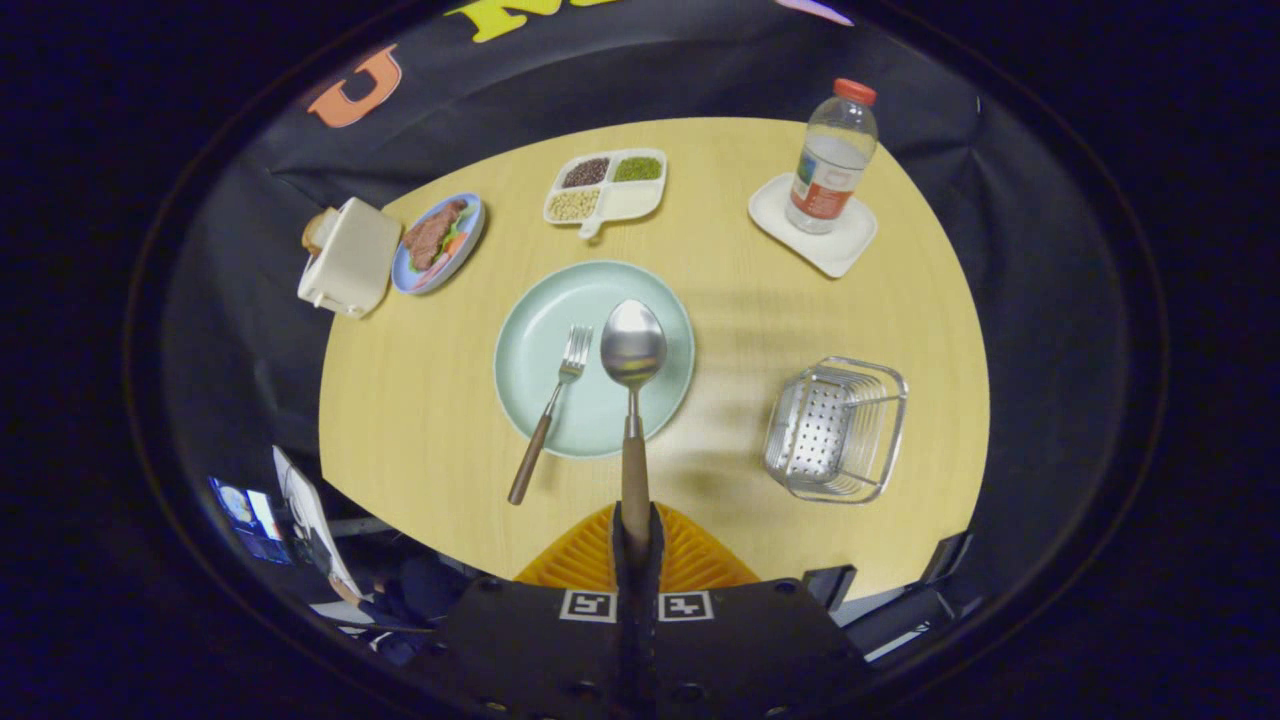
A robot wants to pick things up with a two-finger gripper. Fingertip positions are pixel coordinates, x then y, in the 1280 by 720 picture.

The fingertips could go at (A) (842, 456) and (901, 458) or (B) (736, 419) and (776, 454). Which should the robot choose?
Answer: A

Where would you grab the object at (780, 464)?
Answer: [[771, 387], [810, 423]]

